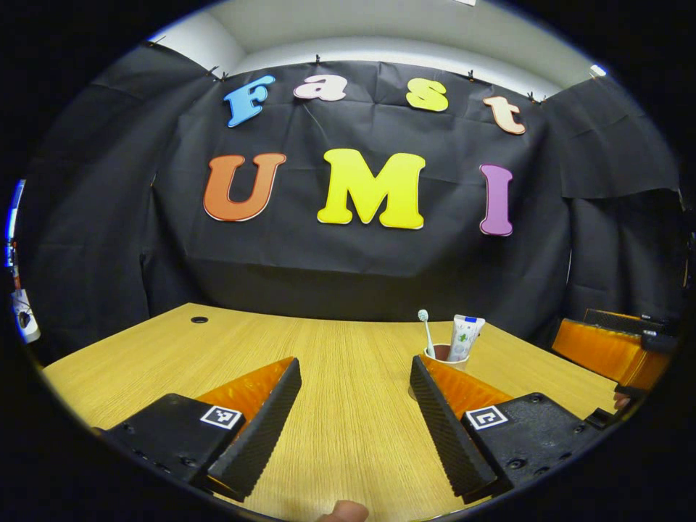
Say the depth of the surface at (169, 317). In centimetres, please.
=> 41.1 centimetres
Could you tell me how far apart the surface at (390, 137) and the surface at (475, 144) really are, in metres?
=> 0.229 metres
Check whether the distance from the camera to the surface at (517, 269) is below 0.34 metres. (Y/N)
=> N
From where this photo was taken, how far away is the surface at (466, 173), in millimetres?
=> 487 millimetres
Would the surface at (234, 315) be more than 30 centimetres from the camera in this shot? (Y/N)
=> Y
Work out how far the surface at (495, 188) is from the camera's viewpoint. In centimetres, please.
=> 48.0 centimetres
